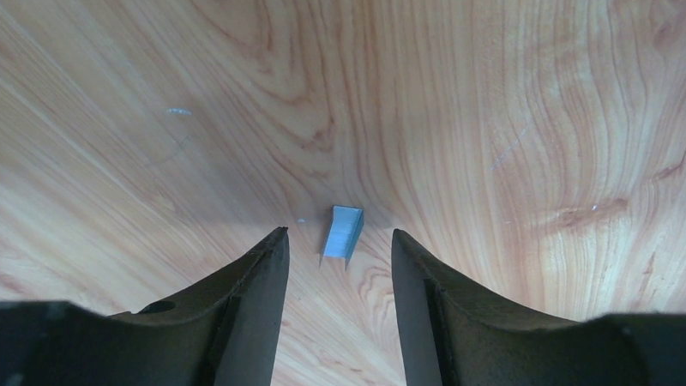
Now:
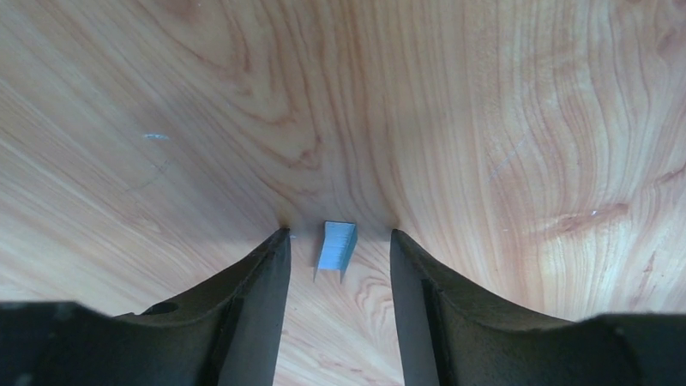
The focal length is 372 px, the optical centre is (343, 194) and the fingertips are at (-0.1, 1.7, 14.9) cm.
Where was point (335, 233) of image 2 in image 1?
[342, 219]
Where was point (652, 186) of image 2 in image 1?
[651, 182]
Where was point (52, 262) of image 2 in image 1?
[67, 237]
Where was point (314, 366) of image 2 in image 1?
[314, 364]
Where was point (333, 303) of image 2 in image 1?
[336, 293]
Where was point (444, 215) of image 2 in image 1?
[448, 204]
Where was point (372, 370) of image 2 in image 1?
[372, 370]
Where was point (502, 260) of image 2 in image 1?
[503, 254]
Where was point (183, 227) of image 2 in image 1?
[196, 206]
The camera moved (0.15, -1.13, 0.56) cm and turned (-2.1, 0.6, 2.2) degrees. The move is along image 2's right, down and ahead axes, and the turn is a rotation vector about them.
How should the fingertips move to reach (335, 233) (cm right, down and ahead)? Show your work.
Same point in image 1: (342, 219)
Lens distortion: small
Without the rotation = (342, 219) rotated by (2.1, -0.6, -2.2) degrees = (339, 205)
Disparity in y = 205 - 233 = -28 px
Pixels from centre = 205 - 194 = 11 px
Depth = (focal length · move down - pixels from centre · move ahead) / disparity = (372 · (-1.13) - 11 · 0.56) / (-28) = (-420.36 - 6.16) / (-28) = -426.52 / (-28) = 15.2 cm
Right of the camera = (x - centre x) · depth / focal length = (335 - 343) · 15.2 / 372 = -0.3 cm
Down from the camera = (y - centre y) · depth / focal length = (233 - 194) · 15.2 / 372 = 1.6 cm
Offset = (right, down, depth) - fingertips = (-0.3, 1.6, 15.2) - (-0.1, 1.7, 14.9) = (-0.2, -0.1, 0.3) cm
Between the fingers? yes
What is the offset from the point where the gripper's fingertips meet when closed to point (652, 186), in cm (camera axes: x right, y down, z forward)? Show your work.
Same point in image 1: (651, 182)
Lens distortion: small
Without the rotation = (651, 182) rotated by (2.1, -0.6, -2.2) degrees = (644, 157)
Disparity in y = 157 - 186 = -29 px
Pixels from centre = 157 - 194 = -37 px
Depth = (focal length · move down - pixels from centre · move ahead) / disparity = (372 · (-1.13) - (-37) · 0.56) / (-29) = (-420.36 - (-20.72)) / (-29) = -399.64 / (-29) = 13.8 cm
Right of the camera = (x - centre x) · depth / focal length = (652 - 343) · 13.8 / 372 = 11.5 cm
Down from the camera = (y - centre y) · depth / focal length = (186 - 194) · 13.8 / 372 = -0.3 cm
Offset = (right, down, depth) - fingertips = (11.5, -0.3, 13.8) - (-0.1, 1.7, 14.9) = (11.6, -2.0, -1.1) cm
Between the fingers? no
